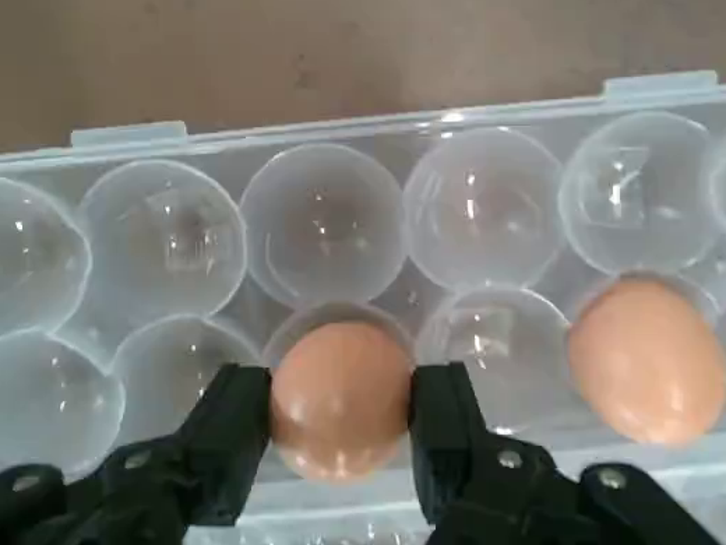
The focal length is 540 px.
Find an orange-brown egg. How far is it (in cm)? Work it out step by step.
Pixel: (341, 396)
Edges: (332, 477), (347, 322)
Size in the image = √((347 - 332)² + (477 - 322)²) = 156 px
Actual size ≈ 3.7 cm
Distance from the camera = focal length × actual size / size in the image = 540 × 3.7 / 156 = 12.8 cm
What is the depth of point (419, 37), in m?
0.17
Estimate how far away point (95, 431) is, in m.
0.18
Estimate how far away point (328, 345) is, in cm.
13.4
